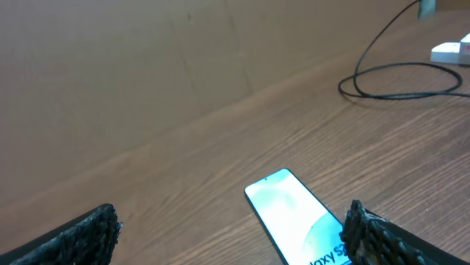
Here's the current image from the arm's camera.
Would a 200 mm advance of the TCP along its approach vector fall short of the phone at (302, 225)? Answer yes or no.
no

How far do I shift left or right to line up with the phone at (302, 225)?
It's 77 mm right.

